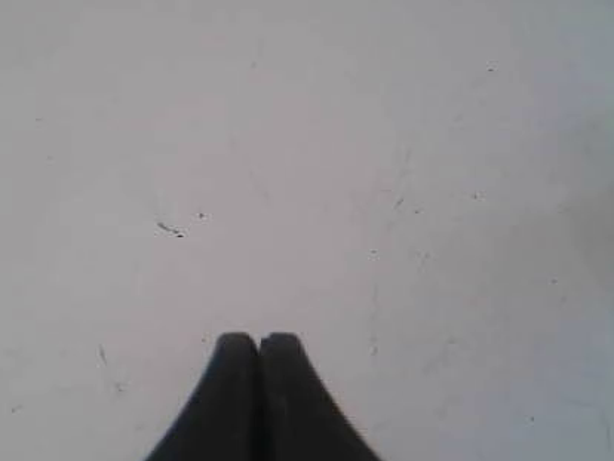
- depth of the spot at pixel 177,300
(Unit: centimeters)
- roughly 28.3 centimeters
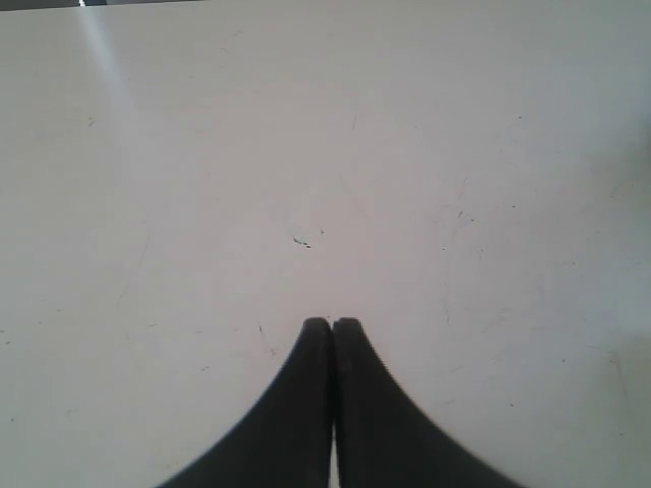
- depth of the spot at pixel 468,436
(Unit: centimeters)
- roughly 21.9 centimeters
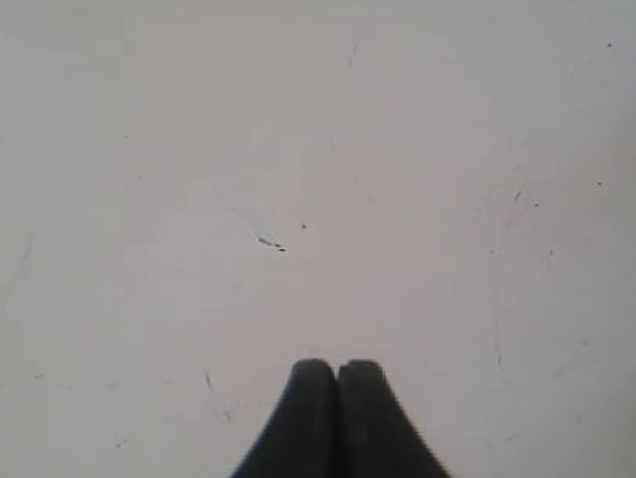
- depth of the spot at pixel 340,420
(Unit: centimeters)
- roughly 9.8 centimeters
